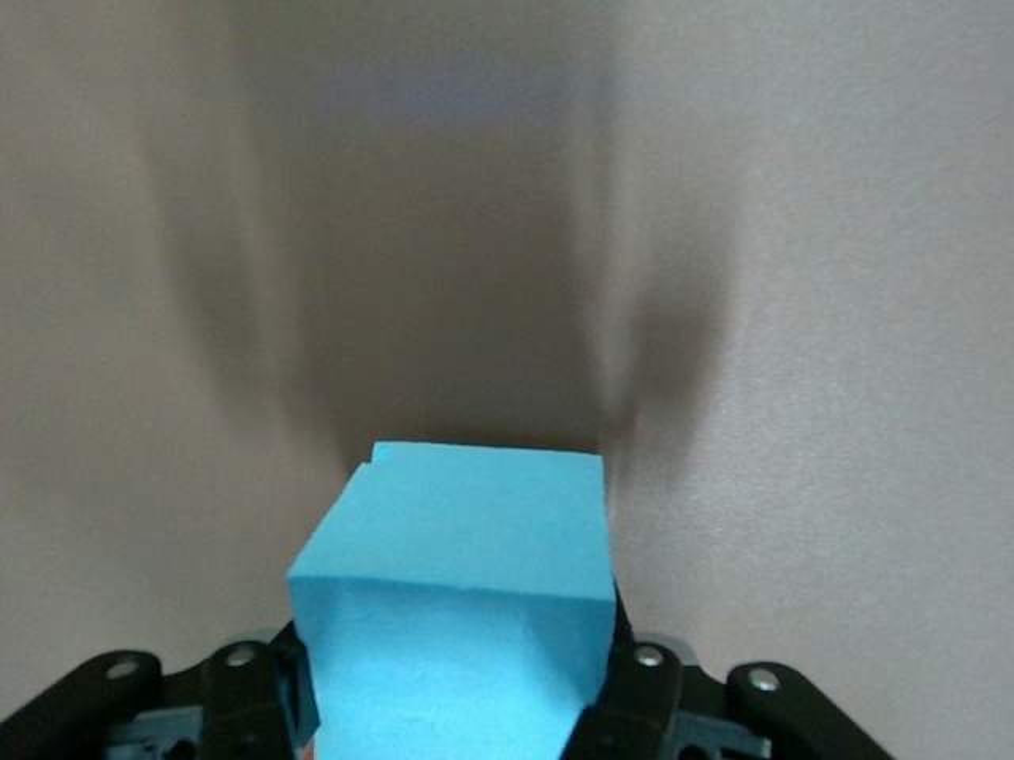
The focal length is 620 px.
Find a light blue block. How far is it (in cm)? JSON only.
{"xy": [452, 585], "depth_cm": 11.0}
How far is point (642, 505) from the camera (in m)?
0.168
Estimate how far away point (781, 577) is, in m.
0.168
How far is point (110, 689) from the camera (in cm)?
10.1
